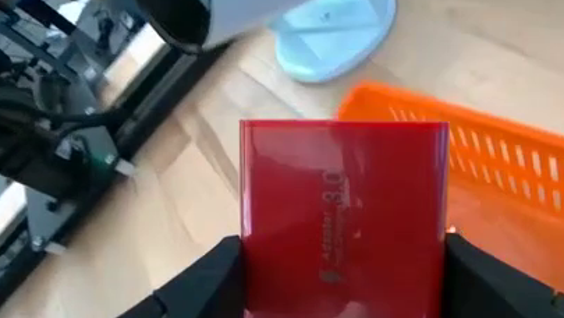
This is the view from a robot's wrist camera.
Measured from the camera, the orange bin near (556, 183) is 7 inches away.
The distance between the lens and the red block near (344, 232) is 4 inches.
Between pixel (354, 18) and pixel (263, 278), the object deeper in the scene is pixel (354, 18).
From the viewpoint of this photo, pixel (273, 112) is 14 inches away.
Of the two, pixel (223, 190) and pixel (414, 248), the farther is pixel (223, 190).
